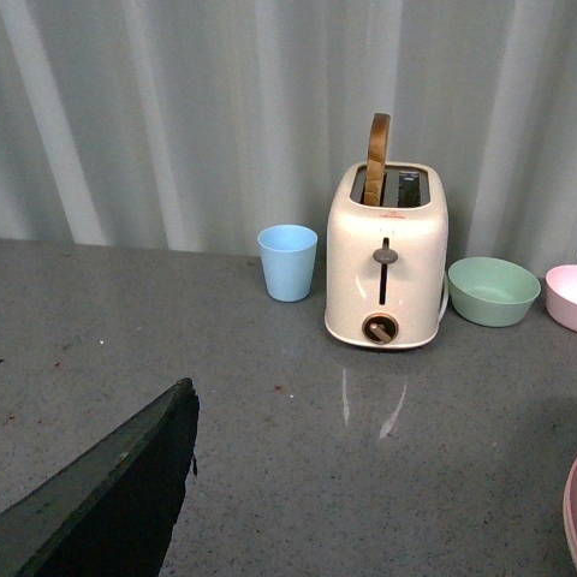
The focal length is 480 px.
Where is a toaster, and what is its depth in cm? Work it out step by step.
Position in the image: (387, 249)
Edge pixels: (328, 254), (445, 257)
Size in the image = sqrt((445 - 328)^2 + (257 - 254)^2) = 117 px
True size ≈ 12.2 cm
Depth = focal length * true size / size in the image = 480 * 12.2 / 117 = 50.1 cm
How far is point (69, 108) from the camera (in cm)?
65.0
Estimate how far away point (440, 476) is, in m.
0.412
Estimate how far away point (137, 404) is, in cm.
47.5
